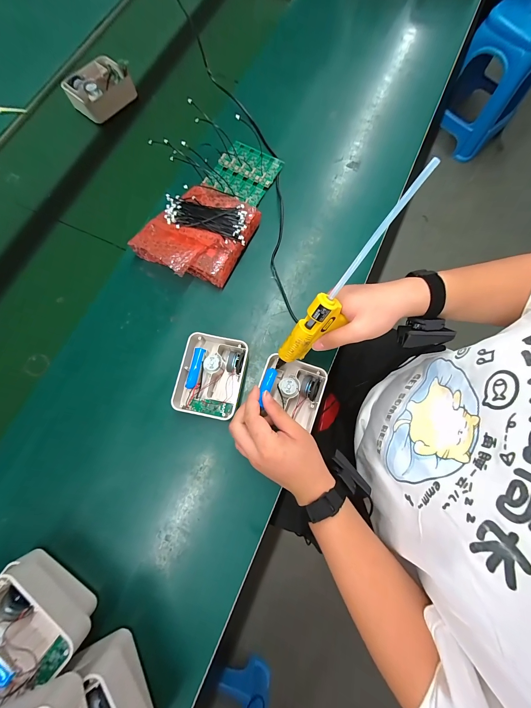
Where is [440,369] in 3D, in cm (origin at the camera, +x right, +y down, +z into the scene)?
(24.7, 2.1, 37.3)

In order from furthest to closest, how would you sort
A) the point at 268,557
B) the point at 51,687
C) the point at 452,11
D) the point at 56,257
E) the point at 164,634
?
the point at 268,557 → the point at 452,11 → the point at 56,257 → the point at 164,634 → the point at 51,687

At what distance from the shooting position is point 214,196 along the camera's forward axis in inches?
19.53

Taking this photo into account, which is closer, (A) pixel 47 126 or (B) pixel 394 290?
(B) pixel 394 290

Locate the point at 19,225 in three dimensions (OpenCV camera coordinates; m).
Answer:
(-0.501, -0.262, 0.540)

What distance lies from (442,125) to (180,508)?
196.1 centimetres

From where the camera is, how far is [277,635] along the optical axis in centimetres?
118.7

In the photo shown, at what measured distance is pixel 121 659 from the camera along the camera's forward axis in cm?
32.3

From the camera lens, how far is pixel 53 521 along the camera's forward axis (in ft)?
1.264

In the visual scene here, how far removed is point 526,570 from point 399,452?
0.171 meters

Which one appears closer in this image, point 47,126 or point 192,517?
point 192,517

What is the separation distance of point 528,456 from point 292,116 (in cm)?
73.7

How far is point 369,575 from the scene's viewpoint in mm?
327

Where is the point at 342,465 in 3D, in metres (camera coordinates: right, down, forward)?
(0.111, 0.161, 0.381)

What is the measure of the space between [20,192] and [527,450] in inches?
35.75

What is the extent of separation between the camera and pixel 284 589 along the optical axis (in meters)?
1.264

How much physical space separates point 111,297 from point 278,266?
0.316 m

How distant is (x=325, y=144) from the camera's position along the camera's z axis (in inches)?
22.72

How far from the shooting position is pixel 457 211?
1.616 metres

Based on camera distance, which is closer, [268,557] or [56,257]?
[56,257]

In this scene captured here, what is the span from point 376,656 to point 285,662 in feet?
4.264

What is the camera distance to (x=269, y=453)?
325 mm

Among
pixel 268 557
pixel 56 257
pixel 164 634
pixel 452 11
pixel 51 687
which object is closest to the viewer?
pixel 51 687
